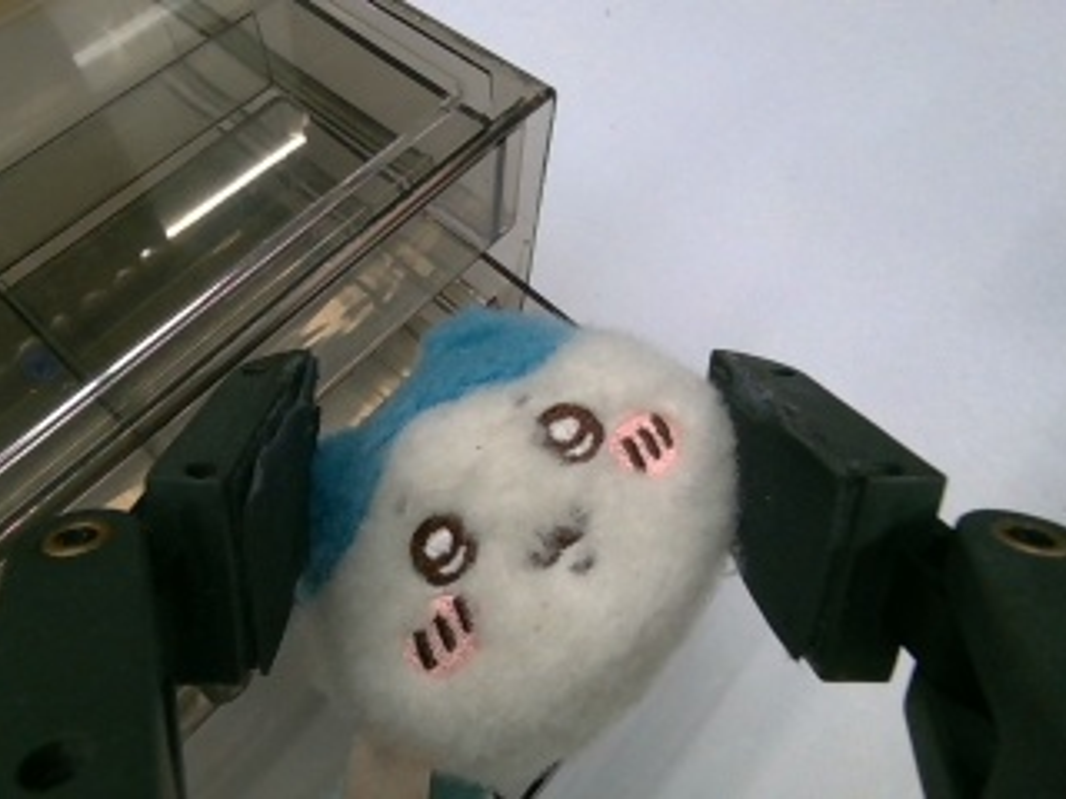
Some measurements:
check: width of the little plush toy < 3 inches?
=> Yes.
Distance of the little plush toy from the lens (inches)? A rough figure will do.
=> 3
